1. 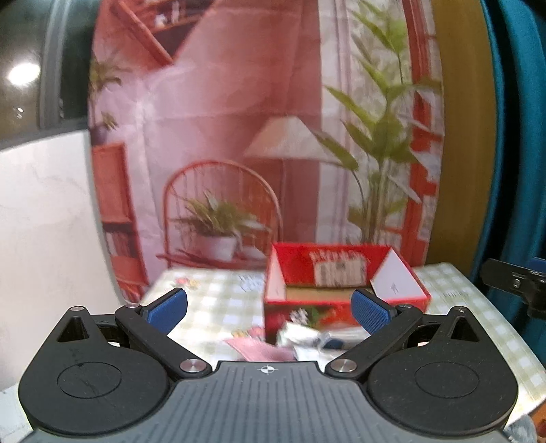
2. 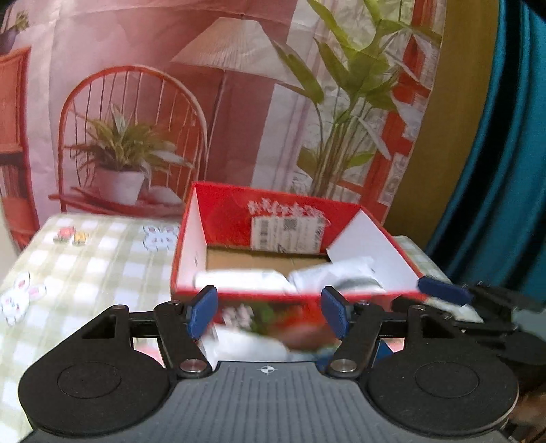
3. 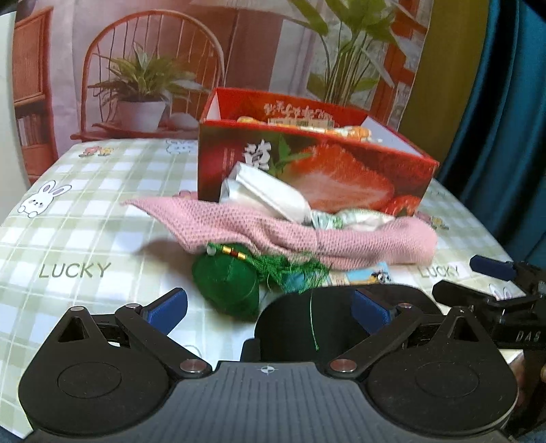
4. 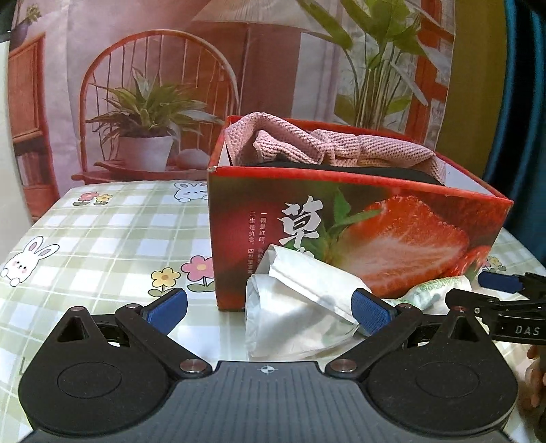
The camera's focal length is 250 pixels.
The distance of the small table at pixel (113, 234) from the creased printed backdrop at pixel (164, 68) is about 37 cm.
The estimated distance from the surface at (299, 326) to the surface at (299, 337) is 1 cm.
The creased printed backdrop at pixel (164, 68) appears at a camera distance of 42 cm.
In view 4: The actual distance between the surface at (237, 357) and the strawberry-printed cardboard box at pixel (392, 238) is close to 15 cm.
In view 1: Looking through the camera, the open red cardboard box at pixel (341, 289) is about 61 cm away.
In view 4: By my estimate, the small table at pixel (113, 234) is 28 cm from the camera.
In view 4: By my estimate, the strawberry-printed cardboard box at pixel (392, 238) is 18 cm from the camera.
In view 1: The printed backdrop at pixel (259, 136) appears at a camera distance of 68 cm.
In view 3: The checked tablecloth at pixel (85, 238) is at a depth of 24 cm.
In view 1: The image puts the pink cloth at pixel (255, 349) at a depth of 39 cm.
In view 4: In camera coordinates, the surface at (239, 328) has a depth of 19 cm.
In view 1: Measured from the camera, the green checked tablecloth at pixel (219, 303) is 58 cm away.
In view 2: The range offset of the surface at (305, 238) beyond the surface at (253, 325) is 22 cm.
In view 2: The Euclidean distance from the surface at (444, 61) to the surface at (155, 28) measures 70 cm.
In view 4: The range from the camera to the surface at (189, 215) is 33 cm.
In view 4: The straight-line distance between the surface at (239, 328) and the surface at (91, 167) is 59 cm.
